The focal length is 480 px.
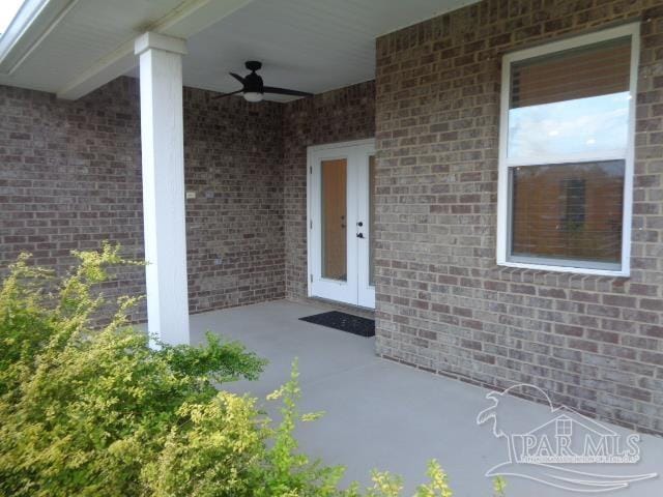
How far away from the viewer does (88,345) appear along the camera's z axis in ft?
7.43

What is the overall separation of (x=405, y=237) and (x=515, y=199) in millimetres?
988

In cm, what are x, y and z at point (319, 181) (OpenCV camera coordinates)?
(-17, -93, 674)

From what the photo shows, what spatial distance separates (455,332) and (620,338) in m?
1.19

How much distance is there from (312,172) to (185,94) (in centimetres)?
193

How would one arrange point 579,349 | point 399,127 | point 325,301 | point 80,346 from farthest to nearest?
point 325,301 → point 399,127 → point 579,349 → point 80,346

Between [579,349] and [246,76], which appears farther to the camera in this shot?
[246,76]

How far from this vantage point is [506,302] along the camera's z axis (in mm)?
3562

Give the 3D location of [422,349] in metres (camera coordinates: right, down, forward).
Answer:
(0.77, 0.86, 4.12)

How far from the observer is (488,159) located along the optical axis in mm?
3635

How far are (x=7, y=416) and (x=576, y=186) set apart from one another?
11.2 feet

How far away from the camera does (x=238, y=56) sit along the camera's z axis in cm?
491

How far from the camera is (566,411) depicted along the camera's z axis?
323cm

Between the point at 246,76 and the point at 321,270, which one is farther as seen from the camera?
the point at 321,270

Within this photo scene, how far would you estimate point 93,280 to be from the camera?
2627 millimetres

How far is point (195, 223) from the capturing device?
20.7 feet

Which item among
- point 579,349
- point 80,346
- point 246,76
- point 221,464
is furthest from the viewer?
point 246,76

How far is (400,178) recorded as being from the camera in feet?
13.9

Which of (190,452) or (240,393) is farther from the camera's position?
(240,393)

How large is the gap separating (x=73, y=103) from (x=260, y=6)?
292cm

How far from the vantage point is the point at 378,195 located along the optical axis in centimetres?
444

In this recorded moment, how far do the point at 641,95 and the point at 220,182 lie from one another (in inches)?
195

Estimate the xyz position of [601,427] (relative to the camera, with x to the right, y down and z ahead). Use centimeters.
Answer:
(170, 112, 304)
